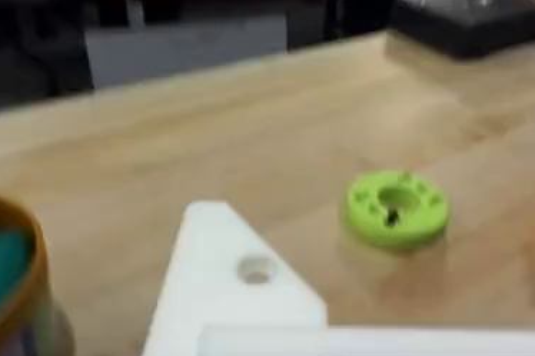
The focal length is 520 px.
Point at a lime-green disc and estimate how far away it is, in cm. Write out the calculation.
Pixel: (396, 206)
Edges: (344, 210), (448, 210)
Span in pixels = 448 − 344 = 104 px
Real span ≈ 8.7 cm
Distance from the camera = focal length × real span ÷ span in pixels = 520 × 8.7 ÷ 104 = 43.5 cm
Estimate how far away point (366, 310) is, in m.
0.366
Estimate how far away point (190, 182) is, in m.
0.477
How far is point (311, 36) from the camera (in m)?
2.864
